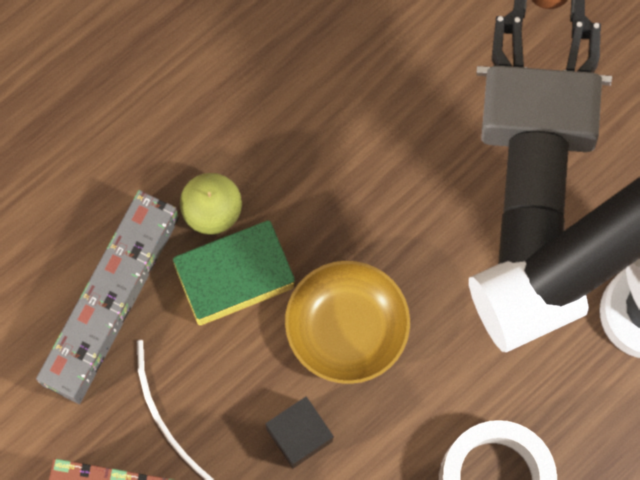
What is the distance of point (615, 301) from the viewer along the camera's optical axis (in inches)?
61.21

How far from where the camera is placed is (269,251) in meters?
1.559

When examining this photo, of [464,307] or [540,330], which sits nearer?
[540,330]

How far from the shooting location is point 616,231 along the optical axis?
4.169 ft

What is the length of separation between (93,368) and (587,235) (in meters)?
0.515

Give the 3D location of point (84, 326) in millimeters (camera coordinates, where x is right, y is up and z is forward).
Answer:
(-225, -83, 1524)

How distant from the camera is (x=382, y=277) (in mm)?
1564

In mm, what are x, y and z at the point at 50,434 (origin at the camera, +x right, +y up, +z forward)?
(-261, -188, 1546)

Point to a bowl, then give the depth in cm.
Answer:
[347,322], 157.5 cm

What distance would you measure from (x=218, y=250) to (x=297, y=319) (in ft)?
0.337

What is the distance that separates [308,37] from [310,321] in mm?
300

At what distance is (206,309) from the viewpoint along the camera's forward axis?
5.064 feet

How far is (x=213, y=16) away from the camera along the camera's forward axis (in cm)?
165.3

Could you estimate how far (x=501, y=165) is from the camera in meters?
1.622

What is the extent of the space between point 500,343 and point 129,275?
15.28 inches

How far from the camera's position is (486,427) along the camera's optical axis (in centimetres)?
150.9

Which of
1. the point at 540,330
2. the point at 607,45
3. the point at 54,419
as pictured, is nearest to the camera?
the point at 540,330

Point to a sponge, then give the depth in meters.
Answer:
(234,272), 1.553 meters

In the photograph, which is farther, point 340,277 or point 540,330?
point 340,277
